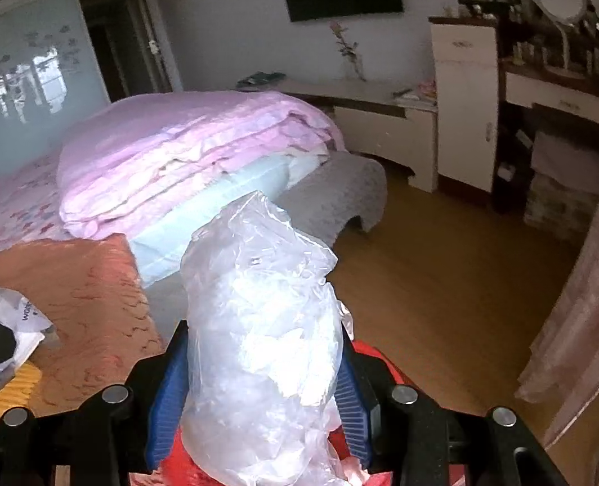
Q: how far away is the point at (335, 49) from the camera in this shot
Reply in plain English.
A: Close to 197.2 centimeters.
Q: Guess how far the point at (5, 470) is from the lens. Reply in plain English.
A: About 3.5 centimeters from the camera.
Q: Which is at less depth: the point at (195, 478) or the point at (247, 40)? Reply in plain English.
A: Should be the point at (195, 478).
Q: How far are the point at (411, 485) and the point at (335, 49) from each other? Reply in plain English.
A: My estimate is 232.1 centimeters.
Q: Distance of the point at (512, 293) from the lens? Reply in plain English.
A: Estimated at 96.9 centimeters.
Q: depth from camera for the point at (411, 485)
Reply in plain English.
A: Maybe 4.7 centimeters.
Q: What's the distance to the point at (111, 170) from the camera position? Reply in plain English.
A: That's 79.2 centimeters.
